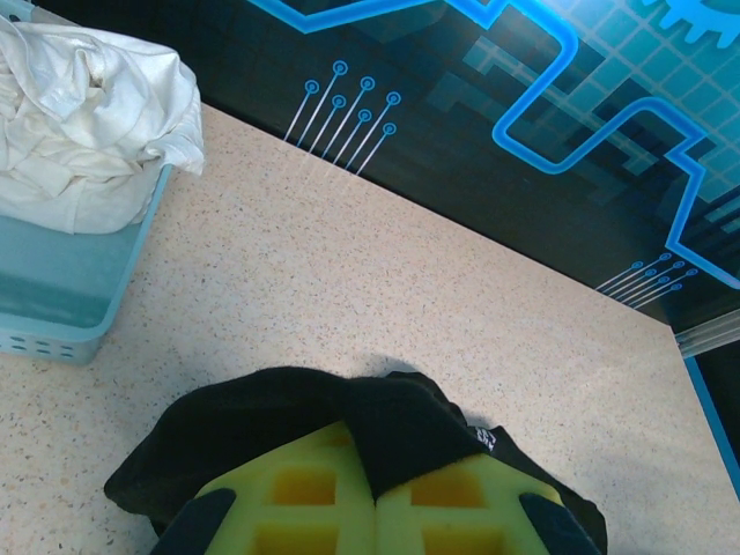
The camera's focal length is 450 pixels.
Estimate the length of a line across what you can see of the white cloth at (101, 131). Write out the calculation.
Physical size ≈ 18.0 cm
Edge pixels: (101, 31), (101, 232)
Apparent size = 232 - 31 = 201 px
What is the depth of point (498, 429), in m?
0.52
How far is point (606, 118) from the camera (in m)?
0.55
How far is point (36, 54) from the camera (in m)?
0.34
